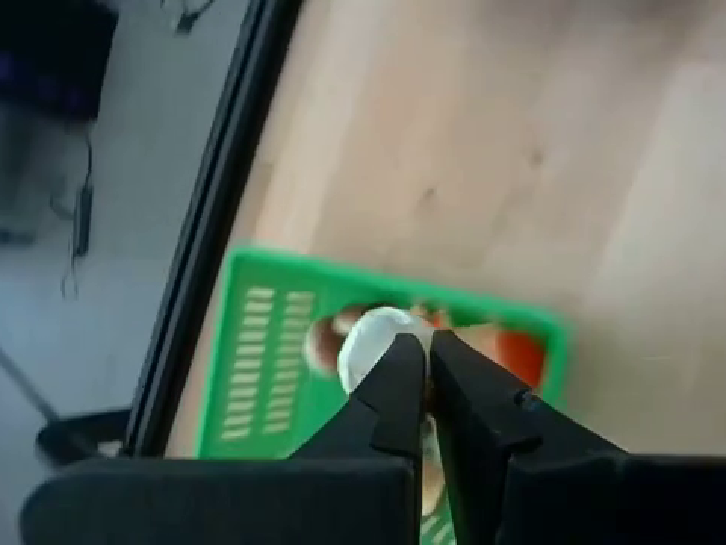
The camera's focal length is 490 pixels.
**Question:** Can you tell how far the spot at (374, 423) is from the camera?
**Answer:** The depth is 0.065 metres.

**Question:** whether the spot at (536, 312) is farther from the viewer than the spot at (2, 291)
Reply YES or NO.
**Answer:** NO.

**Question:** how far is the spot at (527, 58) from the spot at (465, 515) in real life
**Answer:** Just about 0.202 metres.

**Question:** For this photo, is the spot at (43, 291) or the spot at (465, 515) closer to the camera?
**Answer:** The spot at (465, 515) is closer to the camera.

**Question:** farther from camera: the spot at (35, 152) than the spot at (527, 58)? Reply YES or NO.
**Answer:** YES.

